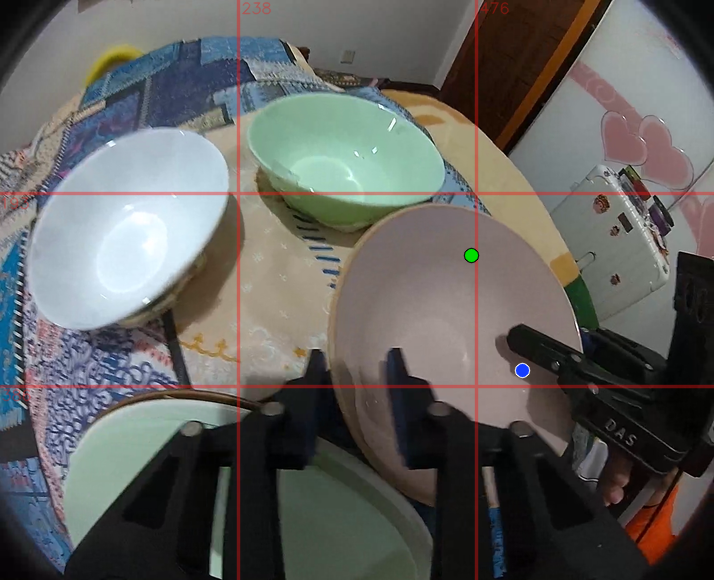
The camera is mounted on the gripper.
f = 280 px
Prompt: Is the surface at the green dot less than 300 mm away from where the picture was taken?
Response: yes

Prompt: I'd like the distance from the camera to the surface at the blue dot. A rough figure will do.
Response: Approximately 150 mm.

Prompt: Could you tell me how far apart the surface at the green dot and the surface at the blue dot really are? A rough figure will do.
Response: Approximately 83 mm.

